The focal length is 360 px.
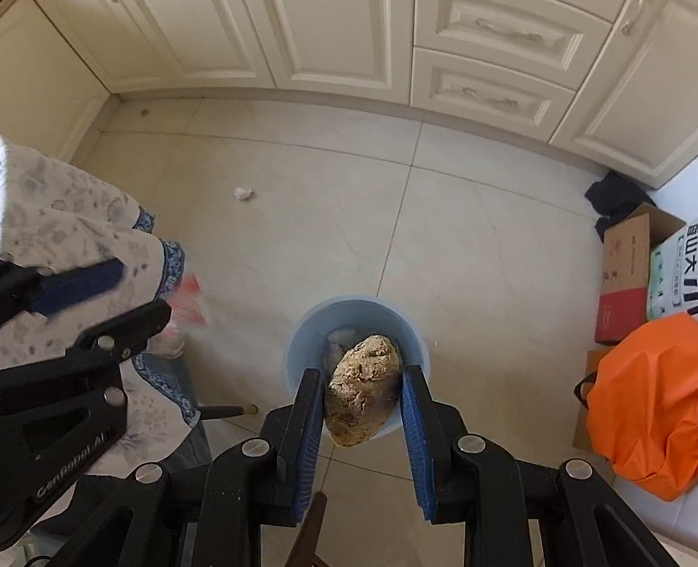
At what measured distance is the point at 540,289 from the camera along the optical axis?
31.80 inches

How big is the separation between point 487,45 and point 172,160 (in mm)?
961

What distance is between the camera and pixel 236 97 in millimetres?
1045

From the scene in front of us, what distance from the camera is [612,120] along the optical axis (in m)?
0.63

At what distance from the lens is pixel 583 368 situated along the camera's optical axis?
2.450 feet

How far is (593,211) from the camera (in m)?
0.84

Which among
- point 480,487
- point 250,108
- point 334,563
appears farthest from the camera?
point 250,108

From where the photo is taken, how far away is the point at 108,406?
0.313ft

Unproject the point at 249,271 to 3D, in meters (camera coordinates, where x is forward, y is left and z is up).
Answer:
(0.889, 0.254, 0.031)

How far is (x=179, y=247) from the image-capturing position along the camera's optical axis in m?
0.42

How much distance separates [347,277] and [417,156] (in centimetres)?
38.9

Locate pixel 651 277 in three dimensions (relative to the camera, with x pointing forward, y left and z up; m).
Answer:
(0.581, -0.664, 0.014)

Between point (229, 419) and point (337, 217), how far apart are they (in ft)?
1.88

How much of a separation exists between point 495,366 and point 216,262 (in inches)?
29.40

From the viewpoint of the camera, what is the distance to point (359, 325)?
2.441 ft

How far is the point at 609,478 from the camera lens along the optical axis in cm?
66.3

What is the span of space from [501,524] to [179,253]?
17.45 inches

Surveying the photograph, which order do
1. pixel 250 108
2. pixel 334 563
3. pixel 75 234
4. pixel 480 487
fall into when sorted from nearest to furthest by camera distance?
pixel 480 487, pixel 75 234, pixel 334 563, pixel 250 108

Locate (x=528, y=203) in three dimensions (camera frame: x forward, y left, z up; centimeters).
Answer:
(86.6, -48.1, 21.6)

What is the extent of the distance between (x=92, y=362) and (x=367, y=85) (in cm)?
94.3

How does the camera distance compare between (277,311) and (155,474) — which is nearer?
(155,474)

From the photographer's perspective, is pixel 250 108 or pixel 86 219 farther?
pixel 250 108

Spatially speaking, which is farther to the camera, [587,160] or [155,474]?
[587,160]
